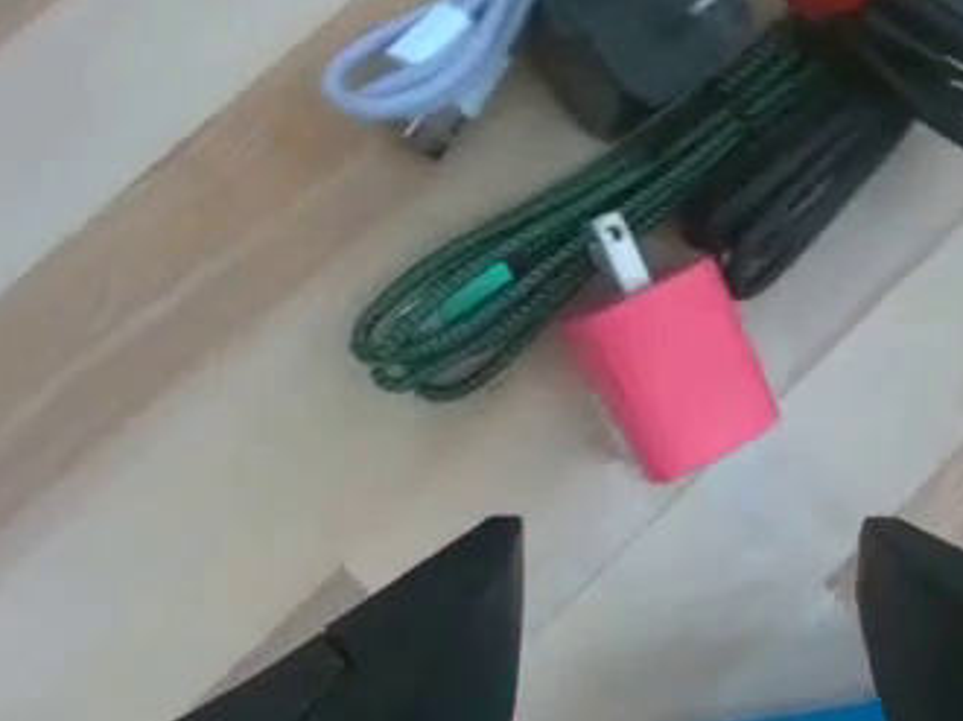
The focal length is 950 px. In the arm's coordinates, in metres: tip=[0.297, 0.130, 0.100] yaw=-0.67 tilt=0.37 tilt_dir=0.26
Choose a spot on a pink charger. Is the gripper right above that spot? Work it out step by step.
Pink charger: pixel (669, 366)
Spot straight below the gripper: (537, 440)
Gap right in the picture ≈ 0.022 m
Gap up in the picture ≈ 0.019 m
Picture right, in the arm's axes = (cos(yaw), sin(yaw)) = (cos(-0.67), sin(-0.67)) = (0.784, -0.621)
Picture up, in the arm's axes = (-sin(yaw), cos(yaw)) = (0.621, 0.784)
Move = gap right × picture right + gap up × picture up = 0.022 × (0.784, -0.621) + 0.019 × (0.621, 0.784) = (0.029, 0.001) m
New position = tip + move = (0.297, 0.130) + (0.029, 0.001) = (0.326, 0.131) m
Distance to move = √(0.029² + 0.001²) = 0.029 m
Lined up (within 0.02 m)? 0.029 ≥ 0.02, so no
